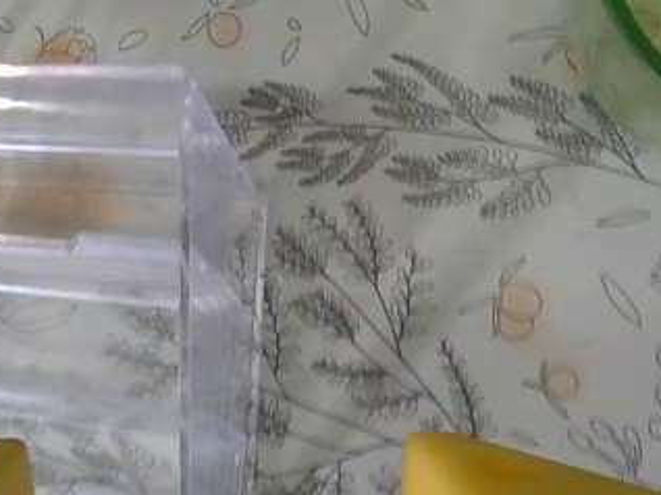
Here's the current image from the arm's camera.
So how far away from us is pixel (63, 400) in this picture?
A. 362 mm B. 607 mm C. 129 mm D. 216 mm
D

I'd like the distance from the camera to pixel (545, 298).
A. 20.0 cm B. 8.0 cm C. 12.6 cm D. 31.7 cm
A

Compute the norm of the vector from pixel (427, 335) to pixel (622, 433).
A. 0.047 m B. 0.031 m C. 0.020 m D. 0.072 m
A

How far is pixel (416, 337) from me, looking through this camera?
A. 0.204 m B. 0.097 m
A

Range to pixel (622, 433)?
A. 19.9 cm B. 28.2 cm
A

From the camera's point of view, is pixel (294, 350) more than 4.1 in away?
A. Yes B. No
A

